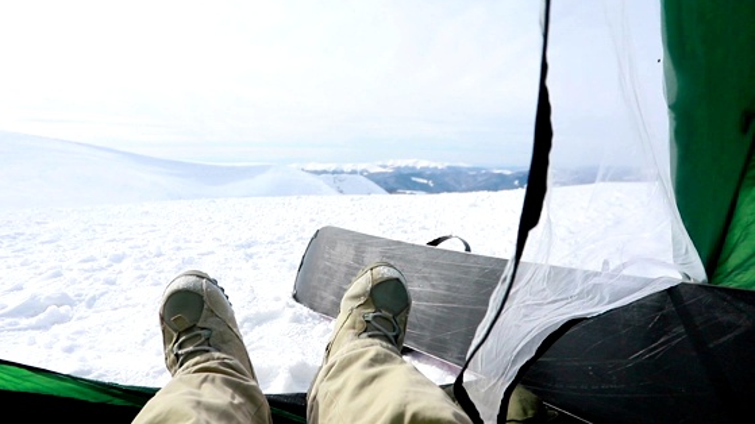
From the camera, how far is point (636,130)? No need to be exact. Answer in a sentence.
Seen from the camera, point (636,130) lies at a depth of 698 mm.
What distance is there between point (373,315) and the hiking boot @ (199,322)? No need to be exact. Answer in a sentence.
From point (373,315) to the hiking boot @ (199,322) it is 258 mm.
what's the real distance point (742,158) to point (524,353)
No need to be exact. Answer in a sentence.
The vector from point (742,158) to point (524,353) has a length of 436 mm.
